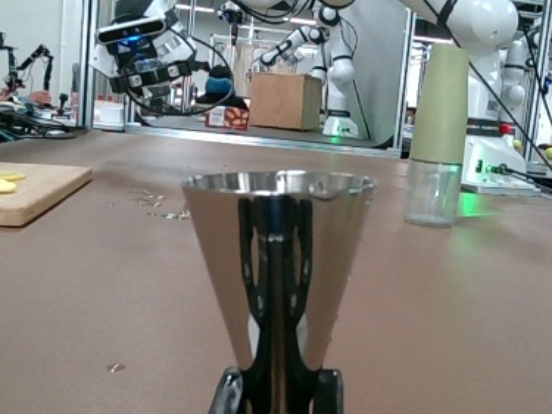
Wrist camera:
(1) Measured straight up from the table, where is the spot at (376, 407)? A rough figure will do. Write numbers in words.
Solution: Zero millimetres
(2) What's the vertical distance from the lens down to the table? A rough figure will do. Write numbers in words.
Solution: One hundred thirty-four millimetres
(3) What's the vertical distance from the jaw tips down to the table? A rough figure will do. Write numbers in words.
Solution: Fifty millimetres
